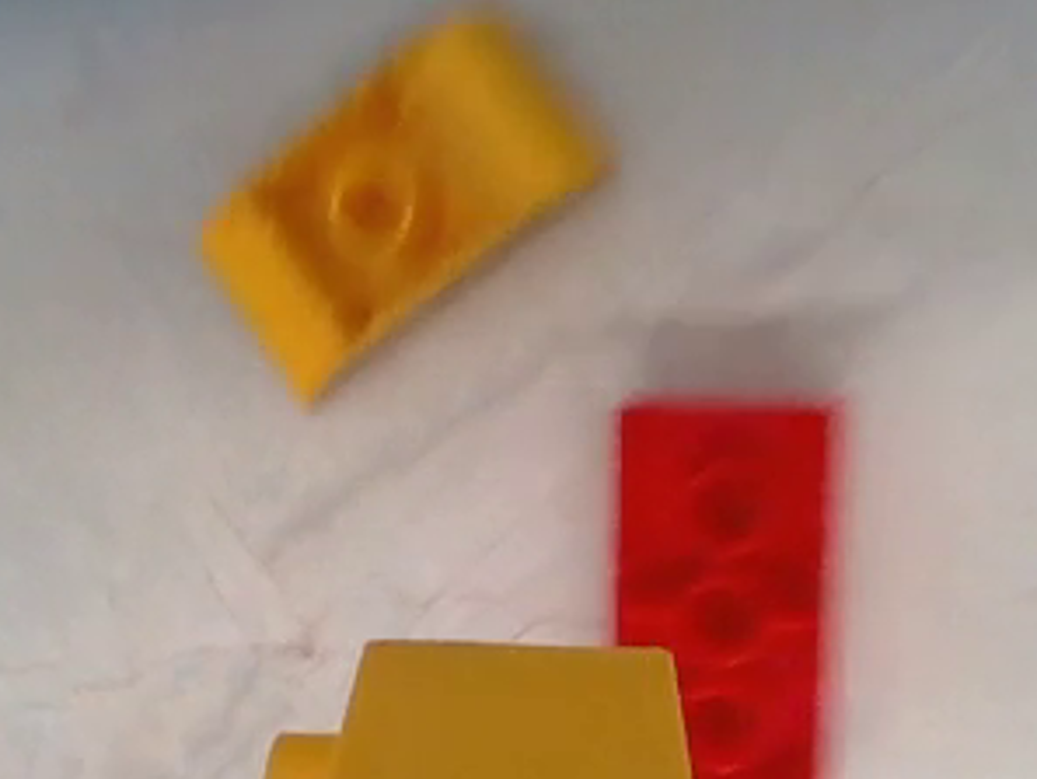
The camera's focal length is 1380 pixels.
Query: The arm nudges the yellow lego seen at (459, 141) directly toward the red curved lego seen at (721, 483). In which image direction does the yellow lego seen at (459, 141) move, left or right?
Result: right
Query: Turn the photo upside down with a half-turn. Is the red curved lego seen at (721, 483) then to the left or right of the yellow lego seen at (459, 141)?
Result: left
